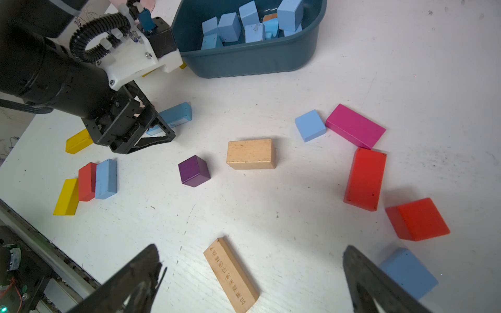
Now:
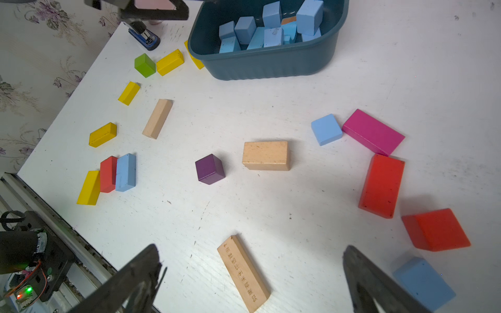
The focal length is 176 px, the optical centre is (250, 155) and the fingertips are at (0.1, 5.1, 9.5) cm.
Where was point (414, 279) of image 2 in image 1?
[399, 269]
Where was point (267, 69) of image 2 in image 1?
[250, 66]
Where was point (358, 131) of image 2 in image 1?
[341, 126]
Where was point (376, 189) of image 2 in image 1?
[360, 183]
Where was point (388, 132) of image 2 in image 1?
[369, 125]
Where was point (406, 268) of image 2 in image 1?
[391, 259]
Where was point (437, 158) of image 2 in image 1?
[417, 149]
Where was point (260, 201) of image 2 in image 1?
[246, 201]
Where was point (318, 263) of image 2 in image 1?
[306, 260]
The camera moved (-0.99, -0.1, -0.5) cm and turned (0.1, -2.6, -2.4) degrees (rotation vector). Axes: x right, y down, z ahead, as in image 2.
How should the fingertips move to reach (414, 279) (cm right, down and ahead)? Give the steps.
In image 1: (399, 269)
Lens distortion: small
Corrected for the turn = (399, 269) rotated by (-0.1, 2.6, 2.4) degrees = (408, 281)
Parallax in x = 408 - 414 = -6 px, too small to triangulate
Estimated depth ≈ 16.2 cm
Right of the camera ≈ 15.1 cm
Down from the camera ≈ 10.7 cm
Offset = (right, down, depth) - fingertips = (15.1, 10.7, 16.2) - (0.1, 5.1, 9.5) = (15.0, 5.6, 6.7) cm
Would the fingertips close on that exact spot? no
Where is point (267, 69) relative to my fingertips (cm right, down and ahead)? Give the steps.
In image 1: (250, 66)
Lens distortion: small
Corrected for the turn = (250, 66) rotated by (-0.1, 2.6, 2.4) degrees = (262, 66)
Parallax in x = 262 - 267 = -5 px, too small to triangulate
Estimated depth ≈ 28.4 cm
Right of the camera ≈ 2.6 cm
Down from the camera ≈ -12.9 cm
Offset = (right, down, depth) - fingertips = (2.6, -12.9, 28.4) - (0.1, 5.1, 9.5) = (2.5, -18.0, 18.9) cm
Would the fingertips close on that exact spot? no
